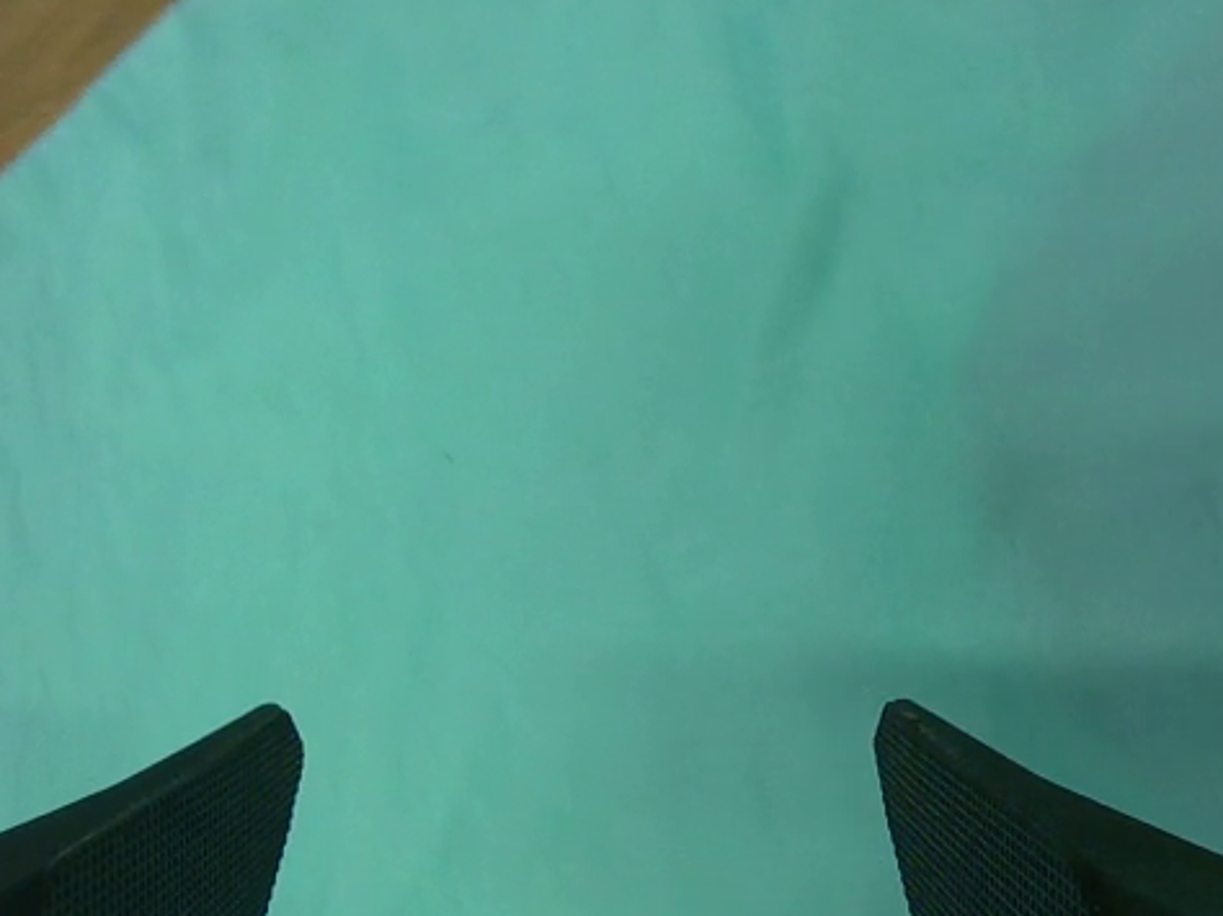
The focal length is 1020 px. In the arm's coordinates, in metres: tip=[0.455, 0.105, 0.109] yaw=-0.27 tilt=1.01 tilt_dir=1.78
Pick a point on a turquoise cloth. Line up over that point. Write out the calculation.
Turquoise cloth: pixel (571, 383)
Where the gripper would land: (836, 675)
Gap right in the picture ≈ -0.070 m
Gap up in the picture ≈ 0.071 m
Picture right, in the arm's axes = (cos(yaw), sin(yaw)) = (cos(-0.27), sin(-0.27)) = (0.964, -0.267)
Picture up, in the arm's axes = (-sin(yaw), cos(yaw)) = (0.267, 0.964)
Move = gap right × picture right + gap up × picture up = -0.070 × (0.964, -0.267) + 0.071 × (0.267, 0.964) = (-0.049, 0.087) m
New position = tip + move = (0.455, 0.105) + (-0.049, 0.087) = (0.406, 0.192) m
Length of the move = √((-0.049)² + 0.087²) = 0.100 m
Lined up already (within 0.02 m)? 0.100 ≥ 0.02, so no
